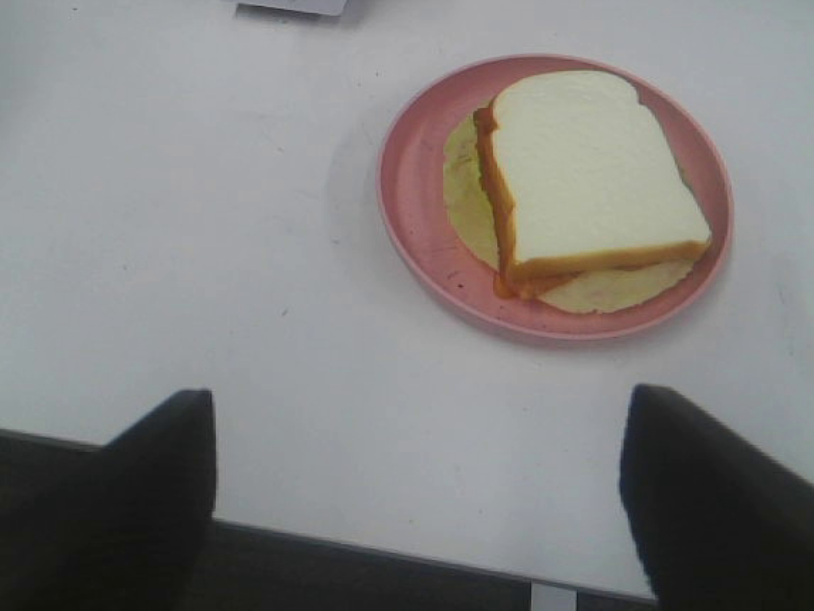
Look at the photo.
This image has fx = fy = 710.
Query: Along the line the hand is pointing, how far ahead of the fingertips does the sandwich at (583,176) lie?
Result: 11.1 in
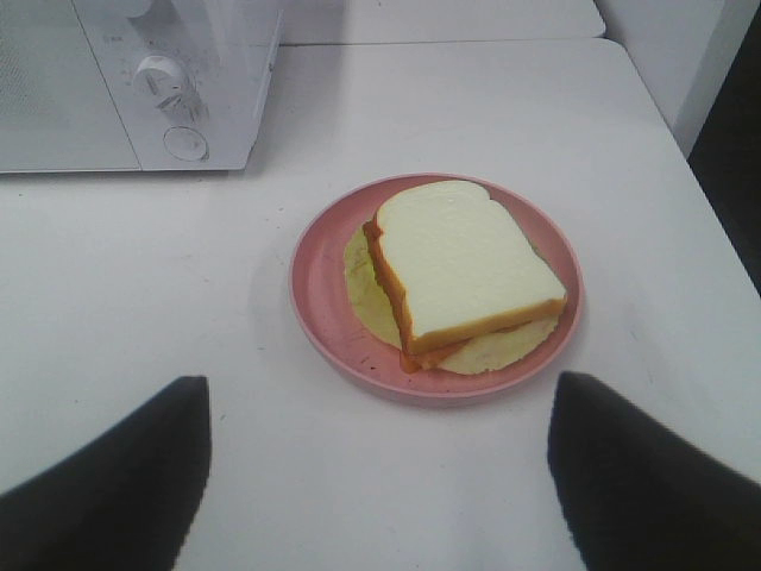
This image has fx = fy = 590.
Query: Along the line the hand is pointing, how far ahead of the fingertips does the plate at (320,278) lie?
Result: 12.7 in
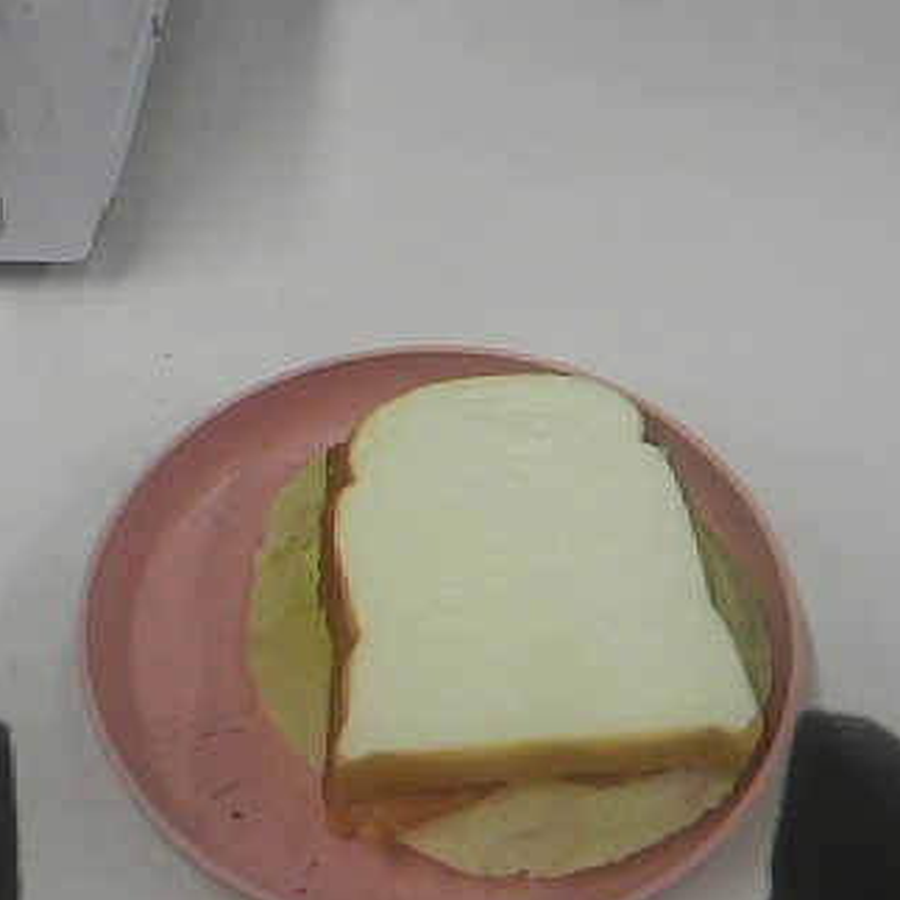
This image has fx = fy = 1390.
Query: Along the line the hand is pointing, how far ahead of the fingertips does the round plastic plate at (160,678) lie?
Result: 10.4 in
